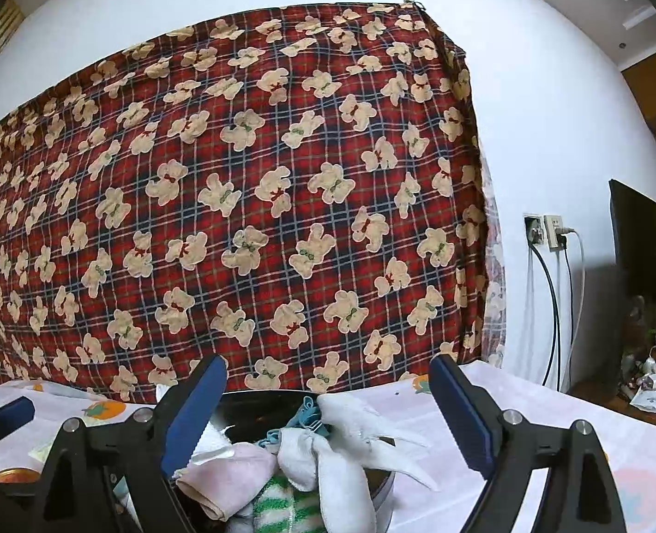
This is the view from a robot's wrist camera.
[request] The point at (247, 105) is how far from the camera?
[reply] Roughly 413 millimeters.
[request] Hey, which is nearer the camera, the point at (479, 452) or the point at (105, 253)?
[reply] The point at (479, 452).
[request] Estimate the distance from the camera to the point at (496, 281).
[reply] Roughly 463 millimeters.
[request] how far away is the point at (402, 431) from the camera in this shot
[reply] Roughly 170 millimeters.
